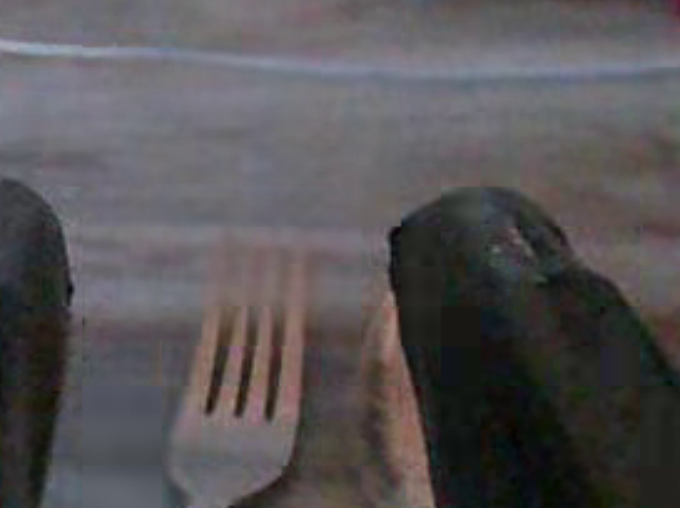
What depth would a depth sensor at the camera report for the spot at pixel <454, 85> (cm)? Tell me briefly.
The depth of the spot at pixel <454, 85> is 29.2 centimeters.
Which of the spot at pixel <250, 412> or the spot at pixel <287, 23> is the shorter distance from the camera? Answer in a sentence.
In the comparison between the spot at pixel <250, 412> and the spot at pixel <287, 23>, the closer to the camera is the spot at pixel <250, 412>.
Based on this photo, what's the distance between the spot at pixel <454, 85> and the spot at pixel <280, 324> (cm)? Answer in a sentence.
A straight line from the spot at pixel <454, 85> to the spot at pixel <280, 324> would be 11.2 centimeters long.
